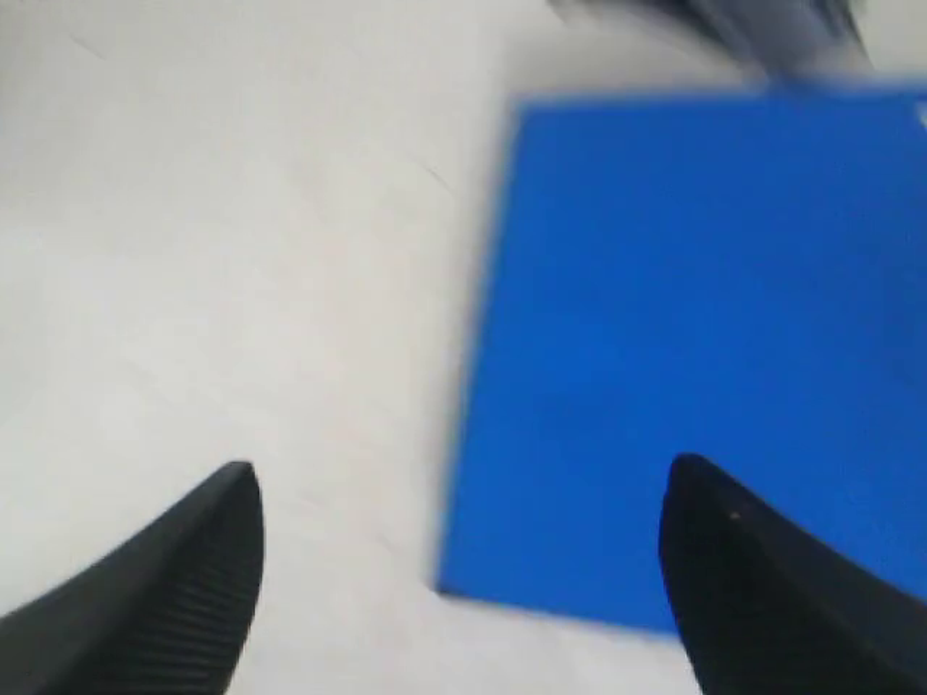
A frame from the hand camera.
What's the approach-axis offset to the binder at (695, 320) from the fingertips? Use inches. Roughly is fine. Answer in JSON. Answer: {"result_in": 5}
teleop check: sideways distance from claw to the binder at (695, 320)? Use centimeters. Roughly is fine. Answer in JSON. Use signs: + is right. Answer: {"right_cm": 8}
